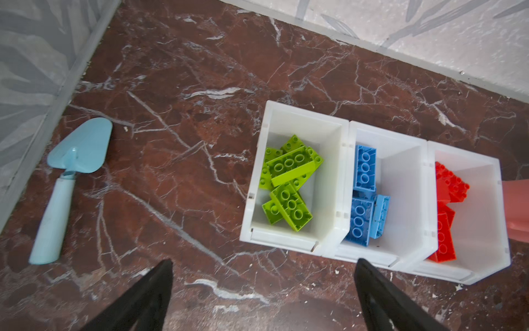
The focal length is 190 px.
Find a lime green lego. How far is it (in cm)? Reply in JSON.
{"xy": [274, 216], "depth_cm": 28.9}
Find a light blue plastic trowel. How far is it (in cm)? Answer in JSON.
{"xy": [78, 155], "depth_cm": 25.9}
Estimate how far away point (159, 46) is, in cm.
33.8
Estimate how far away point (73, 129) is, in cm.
29.2
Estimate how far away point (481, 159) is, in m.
0.28
